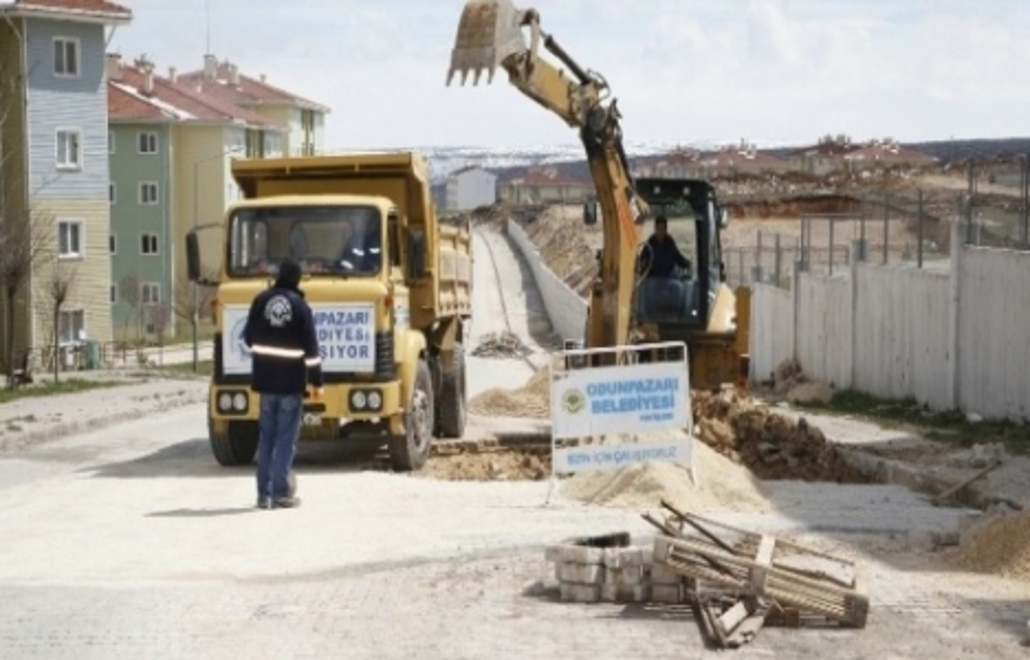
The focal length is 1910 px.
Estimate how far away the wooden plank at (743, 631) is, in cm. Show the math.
Opposite edges: (762, 615), (730, 648)
Actual size ≈ 25.1 cm
Size in the image = √((762 − 730)² + (648 − 615)²) = 46 px
Depth = focal length × actual size ÷ size in the image = 1910 × 25.1 ÷ 46 = 1042.2 cm
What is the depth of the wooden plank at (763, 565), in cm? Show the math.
Opposite edges: (768, 534), (757, 594)
Actual size ≈ 34.3 cm
Size in the image = √((768 − 757)² + (594 − 534)²) = 61 px
Depth = focal length × actual size ÷ size in the image = 1910 × 34.3 ÷ 61 = 1074.0 cm
